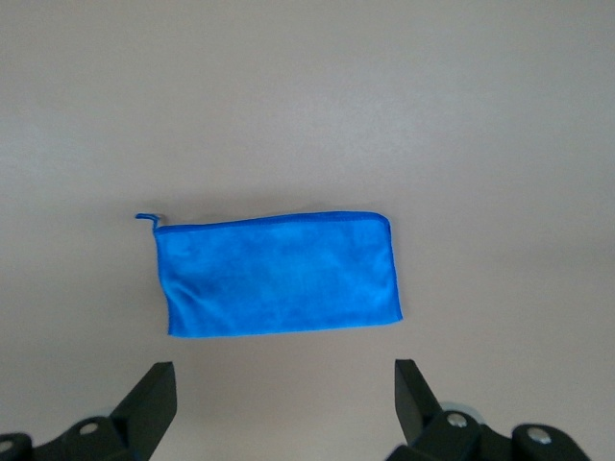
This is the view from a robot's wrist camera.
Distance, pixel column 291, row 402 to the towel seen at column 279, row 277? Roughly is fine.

~0.18 meters

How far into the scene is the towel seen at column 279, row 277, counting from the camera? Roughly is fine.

~0.46 meters

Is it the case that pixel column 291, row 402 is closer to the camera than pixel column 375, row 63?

no

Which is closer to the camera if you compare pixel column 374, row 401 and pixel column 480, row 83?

pixel column 480, row 83

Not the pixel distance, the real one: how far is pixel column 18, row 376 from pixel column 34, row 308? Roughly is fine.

~0.10 meters

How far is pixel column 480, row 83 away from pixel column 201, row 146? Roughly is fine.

~0.33 meters

